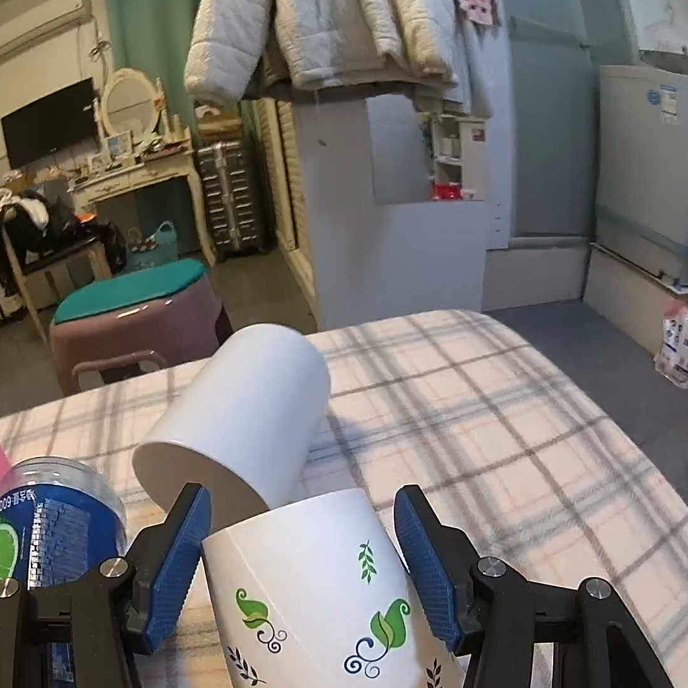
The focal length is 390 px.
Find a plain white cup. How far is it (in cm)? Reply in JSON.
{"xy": [240, 429], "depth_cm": 15.3}
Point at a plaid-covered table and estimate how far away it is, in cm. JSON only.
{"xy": [505, 467], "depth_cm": 19.0}
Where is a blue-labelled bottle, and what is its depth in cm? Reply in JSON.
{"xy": [58, 561], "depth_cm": 11.2}
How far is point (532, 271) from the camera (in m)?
1.270
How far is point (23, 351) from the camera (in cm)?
168.0
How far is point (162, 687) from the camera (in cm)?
12.1
